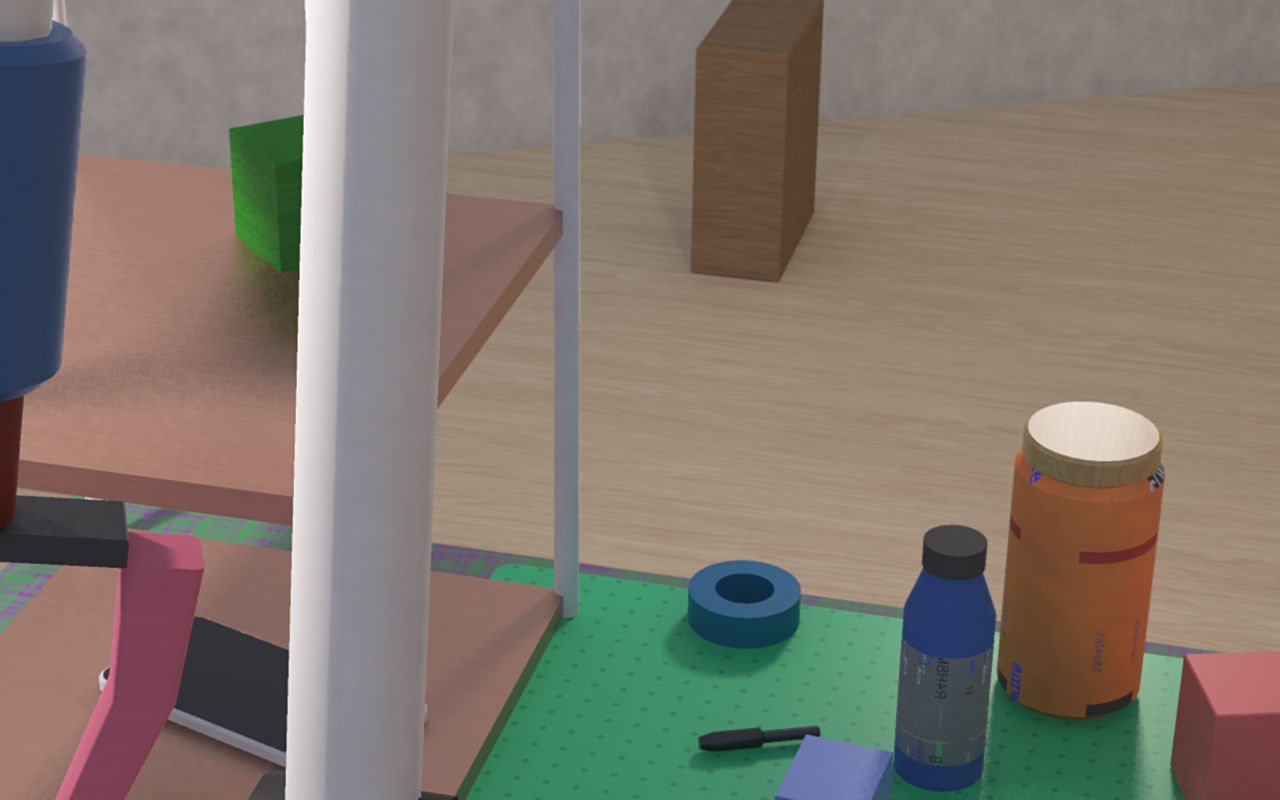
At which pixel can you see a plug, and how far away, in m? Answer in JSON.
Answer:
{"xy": [752, 737], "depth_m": 1.262}

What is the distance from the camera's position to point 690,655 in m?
1.345

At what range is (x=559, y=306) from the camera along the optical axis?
1.296 metres

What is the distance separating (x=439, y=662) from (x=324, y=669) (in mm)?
480

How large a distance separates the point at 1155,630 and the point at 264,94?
198.0cm

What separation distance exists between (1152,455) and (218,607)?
49.3 cm

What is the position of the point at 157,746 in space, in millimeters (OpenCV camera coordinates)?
(-234, 168, 1240)

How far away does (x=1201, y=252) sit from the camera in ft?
13.779

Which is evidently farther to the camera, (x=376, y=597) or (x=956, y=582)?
(x=956, y=582)

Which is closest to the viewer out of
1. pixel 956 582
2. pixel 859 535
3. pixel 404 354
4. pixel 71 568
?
pixel 404 354

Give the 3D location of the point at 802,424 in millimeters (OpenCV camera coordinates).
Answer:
(230, 35, 3625)

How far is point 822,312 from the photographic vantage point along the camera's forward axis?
3968 millimetres

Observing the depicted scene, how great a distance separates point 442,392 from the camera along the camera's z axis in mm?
1108

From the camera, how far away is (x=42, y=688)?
1.284 metres

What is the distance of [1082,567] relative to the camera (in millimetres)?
1248

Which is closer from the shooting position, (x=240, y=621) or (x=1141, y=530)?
(x=1141, y=530)

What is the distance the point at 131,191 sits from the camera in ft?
4.225

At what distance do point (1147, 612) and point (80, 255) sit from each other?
553 millimetres
